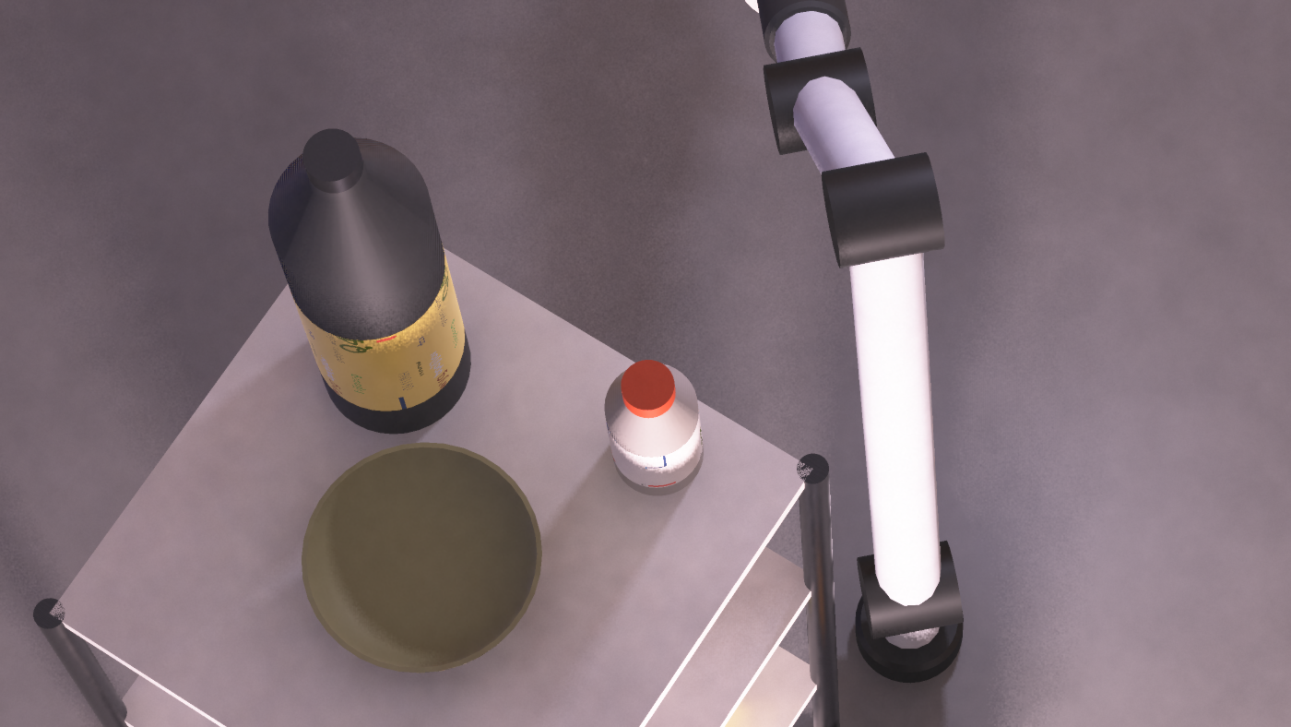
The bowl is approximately 14 cm in width.
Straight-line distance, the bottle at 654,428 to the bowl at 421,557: 17 cm.
